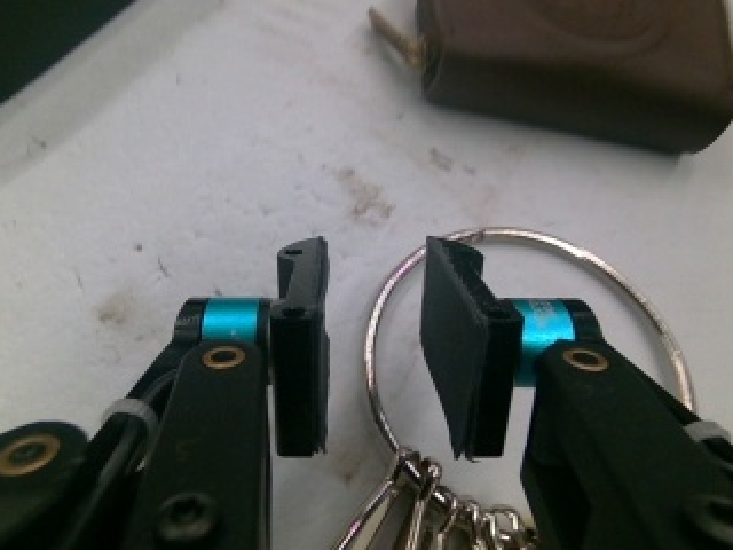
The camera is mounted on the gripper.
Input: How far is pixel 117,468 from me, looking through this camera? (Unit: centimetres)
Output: Approximately 5.8 centimetres
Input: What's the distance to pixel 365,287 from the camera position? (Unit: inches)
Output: Approximately 5.4 inches
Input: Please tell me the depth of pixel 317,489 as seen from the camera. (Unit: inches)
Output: Approximately 4.4 inches
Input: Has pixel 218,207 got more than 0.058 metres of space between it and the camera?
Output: Yes
